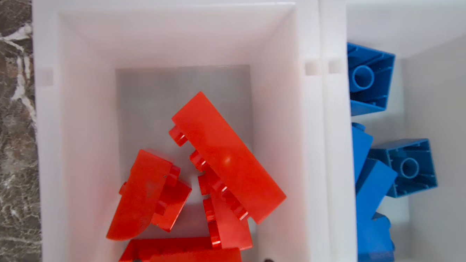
Suppose the image is mirrored across its vertical midline. Is the blue lego @ (404, 154) then left or right of centre? Left.
If the rule is 'grab the blue lego @ (404, 154) unless it is farther from the camera than the untouched red lego @ (222, 157)', should the blue lego @ (404, 154) be grabbed? No.
To slide the untouched red lego @ (222, 157) away from the blue lego @ (404, 154), which way should I push it, left or right, from the camera's view? Left.
Towing the blue lego @ (404, 154) and the untouched red lego @ (222, 157) away from the lens together, is the blue lego @ (404, 154) the trailing one? No.
